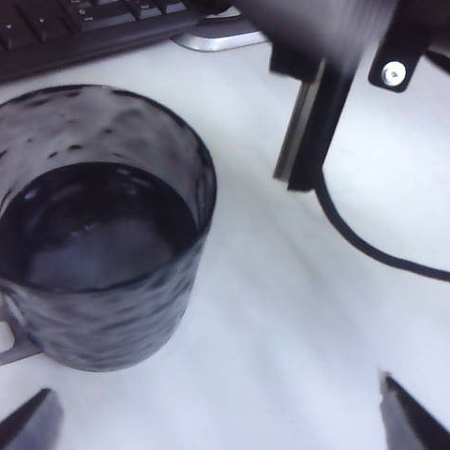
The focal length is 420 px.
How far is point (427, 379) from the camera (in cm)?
22.3
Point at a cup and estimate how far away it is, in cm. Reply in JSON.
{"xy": [99, 308], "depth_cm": 12.1}
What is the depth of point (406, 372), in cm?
22.2
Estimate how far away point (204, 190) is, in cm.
14.6
